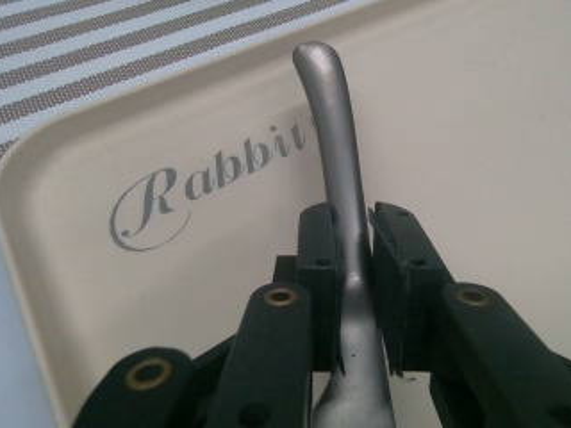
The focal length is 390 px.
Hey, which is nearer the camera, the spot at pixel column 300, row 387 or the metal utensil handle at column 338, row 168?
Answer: The spot at pixel column 300, row 387.
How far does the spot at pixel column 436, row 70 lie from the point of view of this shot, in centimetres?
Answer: 19.0 cm.
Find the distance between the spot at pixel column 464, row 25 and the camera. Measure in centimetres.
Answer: 21.0 cm.
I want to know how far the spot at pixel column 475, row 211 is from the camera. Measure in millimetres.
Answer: 147 mm.
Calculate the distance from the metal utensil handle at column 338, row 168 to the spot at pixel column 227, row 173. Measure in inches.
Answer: 2.4 in.
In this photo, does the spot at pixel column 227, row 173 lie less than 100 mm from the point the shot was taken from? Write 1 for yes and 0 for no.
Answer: 0
